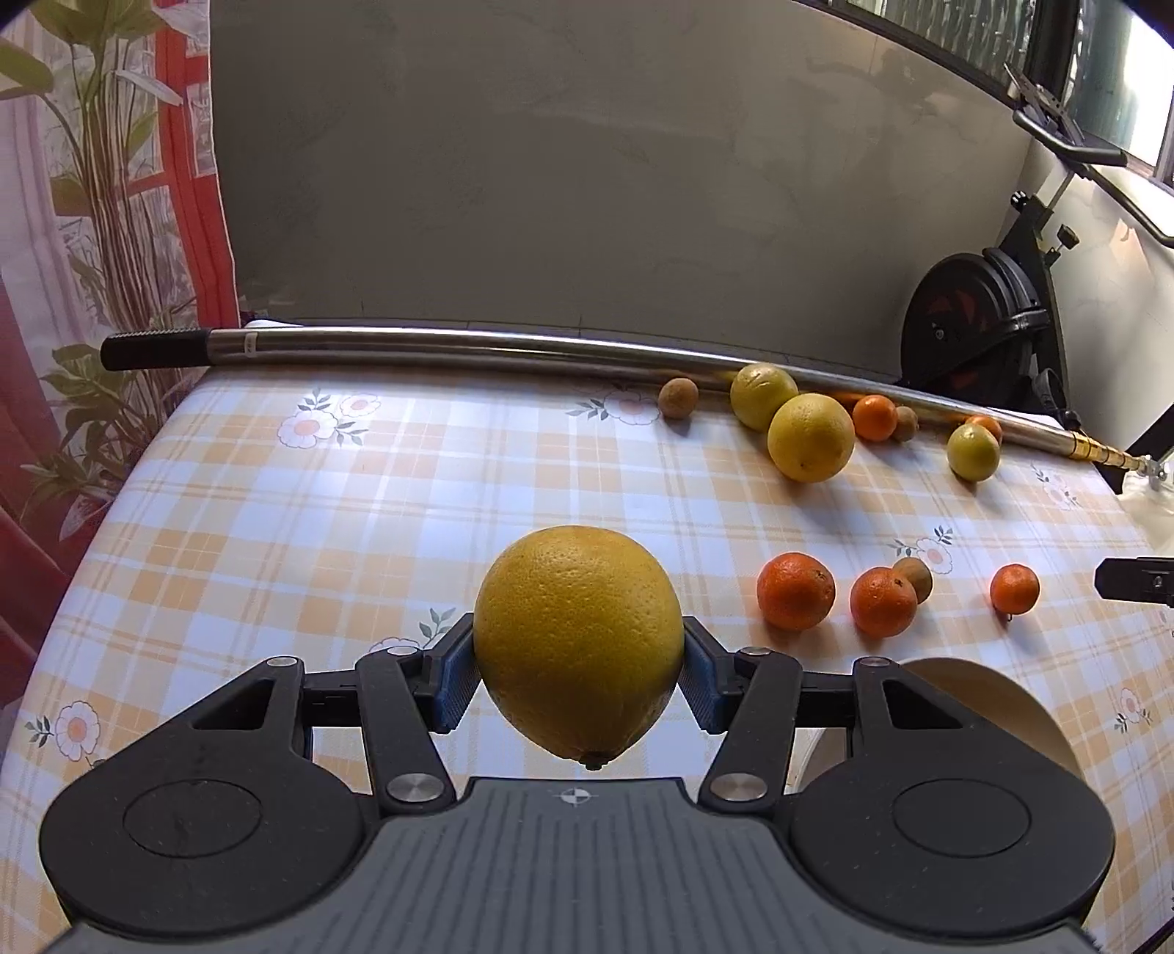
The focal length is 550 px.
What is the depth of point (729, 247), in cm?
126.4
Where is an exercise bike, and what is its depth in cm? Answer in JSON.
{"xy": [980, 336], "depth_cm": 97.2}
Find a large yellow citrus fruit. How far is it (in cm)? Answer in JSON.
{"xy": [577, 614], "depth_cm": 11.1}
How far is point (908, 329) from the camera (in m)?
1.246
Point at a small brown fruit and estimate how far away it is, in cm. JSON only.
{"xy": [910, 568], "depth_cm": 26.3}
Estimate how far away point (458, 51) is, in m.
0.900
